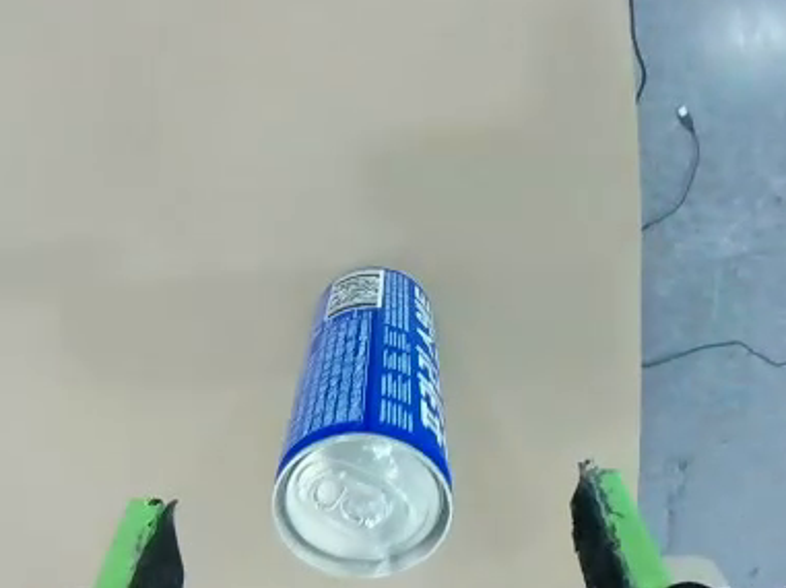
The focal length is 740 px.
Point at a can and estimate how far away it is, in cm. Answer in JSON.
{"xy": [364, 483], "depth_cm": 20.3}
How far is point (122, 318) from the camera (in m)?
0.329
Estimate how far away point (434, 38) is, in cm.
28.2
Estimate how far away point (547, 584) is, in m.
0.390
